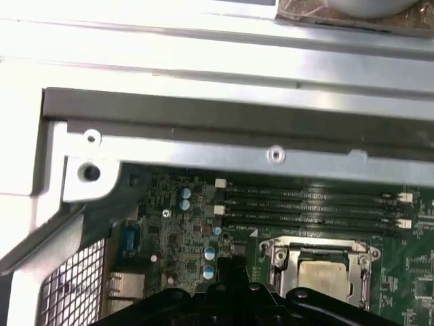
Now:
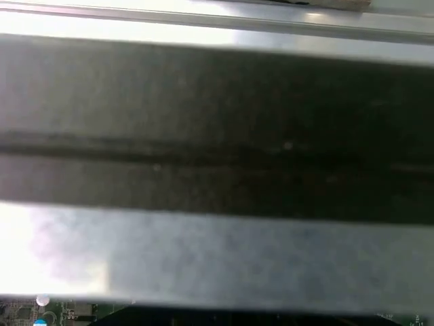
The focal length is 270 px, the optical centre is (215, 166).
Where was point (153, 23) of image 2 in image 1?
[269, 45]
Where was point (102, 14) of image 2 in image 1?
[229, 37]
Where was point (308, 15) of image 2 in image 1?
[389, 41]
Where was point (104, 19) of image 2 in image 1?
[230, 41]
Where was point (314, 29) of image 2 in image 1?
[394, 52]
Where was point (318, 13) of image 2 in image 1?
[397, 39]
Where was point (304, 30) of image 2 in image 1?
[386, 54]
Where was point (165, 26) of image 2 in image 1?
[278, 48]
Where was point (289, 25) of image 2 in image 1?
[374, 49]
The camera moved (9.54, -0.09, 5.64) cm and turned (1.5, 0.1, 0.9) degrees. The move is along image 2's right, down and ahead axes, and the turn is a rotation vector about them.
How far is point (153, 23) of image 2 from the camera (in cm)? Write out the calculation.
Match in image 1: (269, 45)
Lens distortion: small
With the camera's turn undone = (269, 45) rotated by (-1.5, -0.1, -0.9) degrees = (266, 53)
Parallax in x = 266 - 153 = 113 px
Pixels from centre = 266 - 215 = 51 px
Depth = (focal length · move right - pixels from centre · move ahead) / parallax = (270 · 9.54 - 51 · 5.64) / 113 = (2575.8 - 287.64) / 113 = 2288.16 / 113 = 20.2 cm
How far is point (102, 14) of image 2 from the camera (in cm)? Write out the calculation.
Match in image 1: (229, 37)
Lens distortion: small
With the camera's turn undone = (229, 37) rotated by (-1.5, -0.1, -0.9) degrees = (226, 45)
Parallax in x = 226 - 102 = 124 px
Pixels from centre = 226 - 215 = 11 px
Depth = (focal length · move right - pixels from centre · move ahead) / parallax = (270 · 9.54 - 11 · 5.64) / 124 = (2575.8 - 62.04) / 124 = 2513.76 / 124 = 20.3 cm
